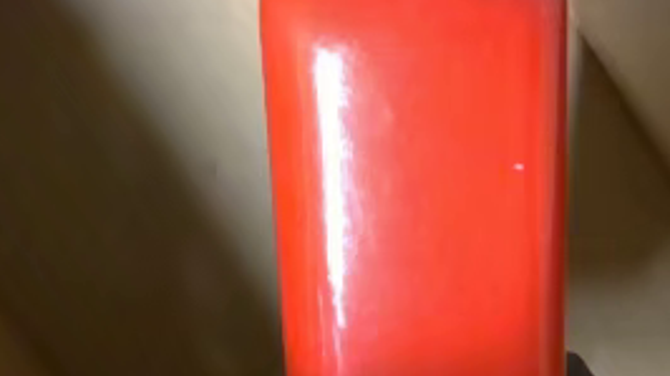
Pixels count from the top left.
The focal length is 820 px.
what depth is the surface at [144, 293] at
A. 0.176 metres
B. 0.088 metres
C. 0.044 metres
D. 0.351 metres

A.

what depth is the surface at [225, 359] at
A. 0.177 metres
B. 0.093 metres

A.

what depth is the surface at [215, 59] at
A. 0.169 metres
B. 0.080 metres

A.

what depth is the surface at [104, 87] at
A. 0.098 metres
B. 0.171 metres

B.

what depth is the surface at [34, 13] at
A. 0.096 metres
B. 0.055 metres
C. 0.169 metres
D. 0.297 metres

C.

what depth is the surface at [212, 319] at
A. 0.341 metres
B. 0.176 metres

B.

